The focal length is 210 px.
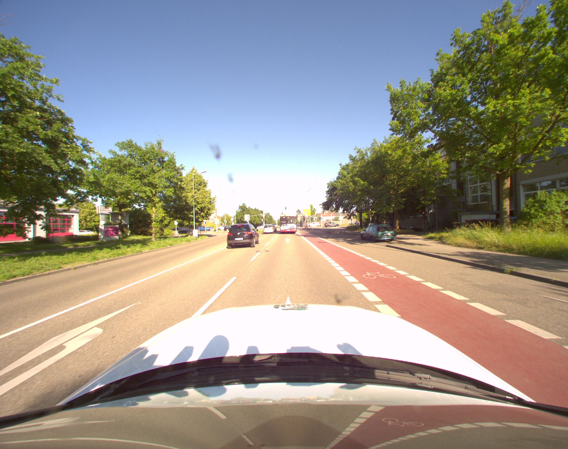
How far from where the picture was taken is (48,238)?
1912 cm

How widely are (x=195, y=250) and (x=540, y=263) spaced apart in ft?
54.2

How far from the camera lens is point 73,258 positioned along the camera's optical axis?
10.5 meters

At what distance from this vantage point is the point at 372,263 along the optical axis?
801 cm

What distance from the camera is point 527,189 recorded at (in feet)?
60.1

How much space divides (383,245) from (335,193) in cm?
2144

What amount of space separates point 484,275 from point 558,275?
152 centimetres

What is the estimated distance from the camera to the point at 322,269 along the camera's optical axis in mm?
7085

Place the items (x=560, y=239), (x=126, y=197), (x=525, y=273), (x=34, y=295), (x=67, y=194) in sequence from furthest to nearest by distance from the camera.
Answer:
1. (x=126, y=197)
2. (x=67, y=194)
3. (x=560, y=239)
4. (x=525, y=273)
5. (x=34, y=295)

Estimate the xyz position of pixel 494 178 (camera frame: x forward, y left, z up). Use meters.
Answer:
(12.11, -11.74, 2.50)

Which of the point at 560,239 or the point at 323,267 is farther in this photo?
the point at 560,239

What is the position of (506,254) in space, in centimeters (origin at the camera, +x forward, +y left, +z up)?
(870, -892, -127)

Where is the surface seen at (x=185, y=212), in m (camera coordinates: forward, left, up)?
(26.09, 12.60, 1.27)

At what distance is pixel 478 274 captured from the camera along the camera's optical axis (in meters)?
6.26

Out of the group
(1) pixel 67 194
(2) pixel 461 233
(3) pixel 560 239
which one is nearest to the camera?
(3) pixel 560 239

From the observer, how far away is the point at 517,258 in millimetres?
7903

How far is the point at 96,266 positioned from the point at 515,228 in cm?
2098

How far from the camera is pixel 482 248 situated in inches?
416

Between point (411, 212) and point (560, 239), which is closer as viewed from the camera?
point (560, 239)

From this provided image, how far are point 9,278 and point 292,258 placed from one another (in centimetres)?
985

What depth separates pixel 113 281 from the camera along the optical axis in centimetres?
654

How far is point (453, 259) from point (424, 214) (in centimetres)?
2180
